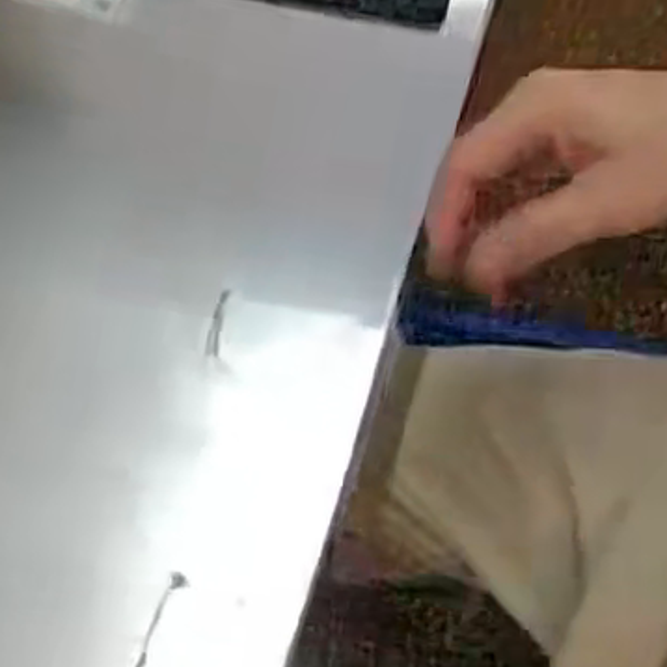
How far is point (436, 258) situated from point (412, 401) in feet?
0.837

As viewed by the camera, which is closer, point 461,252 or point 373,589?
point 461,252

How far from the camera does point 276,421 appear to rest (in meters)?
0.569

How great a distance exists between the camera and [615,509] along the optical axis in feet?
2.168

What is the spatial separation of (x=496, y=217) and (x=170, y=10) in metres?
0.204

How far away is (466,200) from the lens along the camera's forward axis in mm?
464

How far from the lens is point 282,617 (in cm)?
53.3

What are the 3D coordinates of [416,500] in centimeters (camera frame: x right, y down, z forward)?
(4.8, 9.6, 70.1)

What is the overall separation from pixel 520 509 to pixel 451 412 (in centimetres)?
6.8

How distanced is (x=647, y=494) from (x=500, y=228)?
0.250 metres

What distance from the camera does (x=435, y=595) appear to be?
2.252 feet

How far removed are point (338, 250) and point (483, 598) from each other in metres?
0.230

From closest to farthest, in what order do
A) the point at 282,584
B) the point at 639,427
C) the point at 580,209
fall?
the point at 580,209
the point at 282,584
the point at 639,427

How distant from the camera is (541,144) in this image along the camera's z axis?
46.2cm

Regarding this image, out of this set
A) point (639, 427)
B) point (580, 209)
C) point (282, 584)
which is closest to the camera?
point (580, 209)

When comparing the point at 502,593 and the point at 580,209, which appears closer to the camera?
the point at 580,209

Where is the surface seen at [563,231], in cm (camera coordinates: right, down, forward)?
(9.0, -4.0, 46.6)

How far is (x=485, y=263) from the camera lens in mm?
473

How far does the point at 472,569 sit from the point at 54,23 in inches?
14.62

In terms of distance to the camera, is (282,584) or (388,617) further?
(388,617)

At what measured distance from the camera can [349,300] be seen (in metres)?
0.573

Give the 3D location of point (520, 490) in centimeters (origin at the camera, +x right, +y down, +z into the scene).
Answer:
(10.5, 8.8, 67.9)

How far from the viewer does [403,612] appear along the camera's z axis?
68.8cm
